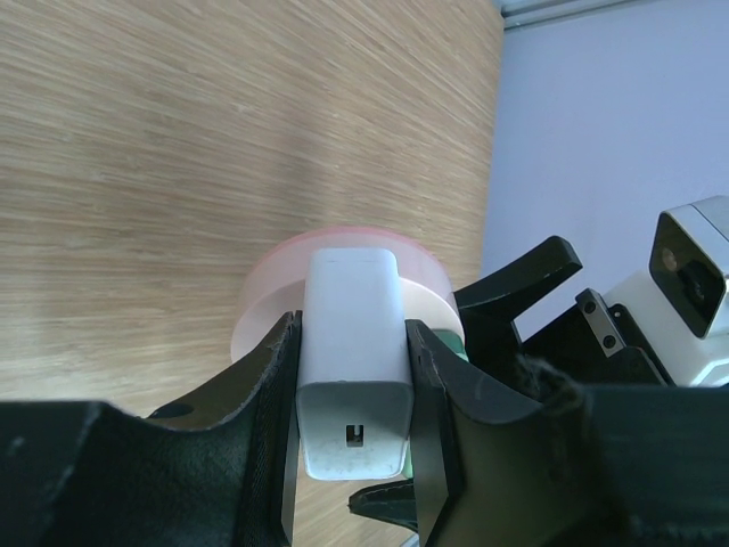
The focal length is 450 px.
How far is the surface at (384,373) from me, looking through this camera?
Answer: Looks like 0.117 metres.
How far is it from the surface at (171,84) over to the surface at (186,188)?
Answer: Best guess: 0.059 metres.
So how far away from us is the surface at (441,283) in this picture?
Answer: Maybe 0.180 metres.
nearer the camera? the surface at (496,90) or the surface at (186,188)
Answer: That's the surface at (186,188).
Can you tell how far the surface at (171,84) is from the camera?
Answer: Looks like 0.257 metres.
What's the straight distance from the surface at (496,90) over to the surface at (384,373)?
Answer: Best guess: 0.616 metres.
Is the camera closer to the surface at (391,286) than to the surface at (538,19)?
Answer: Yes
